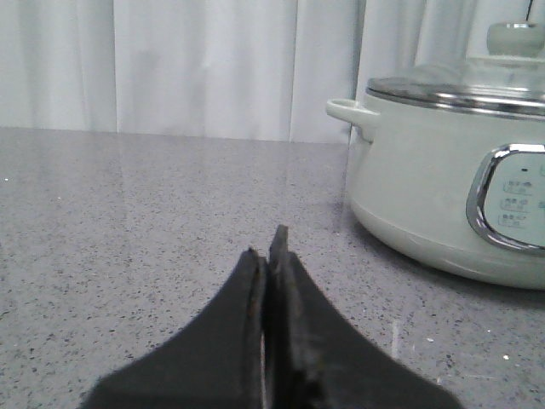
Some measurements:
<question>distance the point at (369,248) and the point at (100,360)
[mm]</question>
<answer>Somewhere around 234 millimeters.</answer>
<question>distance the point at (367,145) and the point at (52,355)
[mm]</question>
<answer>Somewhere around 272 millimeters.</answer>
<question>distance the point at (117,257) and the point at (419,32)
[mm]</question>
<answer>Somewhere around 635 millimeters.</answer>
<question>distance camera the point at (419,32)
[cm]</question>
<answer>That's 73.1 centimeters.</answer>
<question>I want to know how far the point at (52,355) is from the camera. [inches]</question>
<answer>Estimated at 9.1 inches.</answer>
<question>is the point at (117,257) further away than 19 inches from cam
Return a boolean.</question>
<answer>false</answer>
